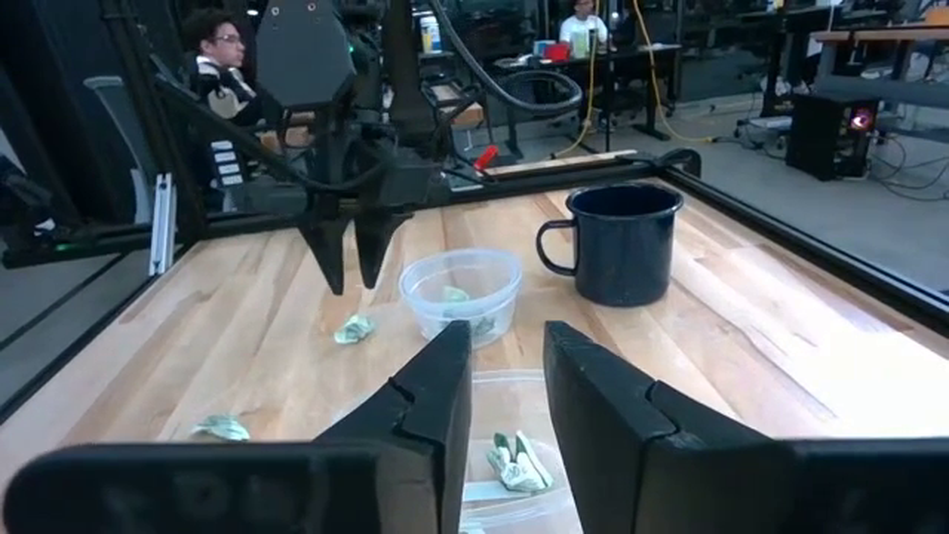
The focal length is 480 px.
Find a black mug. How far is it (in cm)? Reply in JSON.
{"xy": [620, 223], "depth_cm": 40.0}
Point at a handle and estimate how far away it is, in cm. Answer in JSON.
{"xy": [552, 224], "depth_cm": 45.9}
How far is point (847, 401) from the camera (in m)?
0.31
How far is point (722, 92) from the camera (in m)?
4.34
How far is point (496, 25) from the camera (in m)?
3.80
